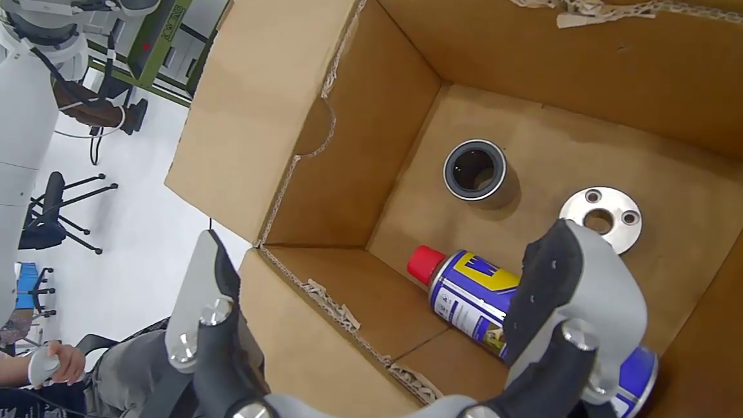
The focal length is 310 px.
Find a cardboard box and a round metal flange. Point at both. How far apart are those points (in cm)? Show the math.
Cardboard box: pixel (622, 40), depth ≈ 15.2 cm
Round metal flange: pixel (613, 206), depth ≈ 23.3 cm
Offset across the image ≈ 10.2 cm
Depth offset = 23.3 − 15.2 = 8.1 cm
Total distance = √(offset across the image² + depth offset²) = √(10.2² + 8.1²) = 13.0 cm
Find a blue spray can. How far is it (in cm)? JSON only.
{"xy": [470, 293], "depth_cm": 24.8}
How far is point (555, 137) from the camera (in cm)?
28.0
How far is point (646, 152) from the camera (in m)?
0.239
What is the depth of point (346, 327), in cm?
21.3
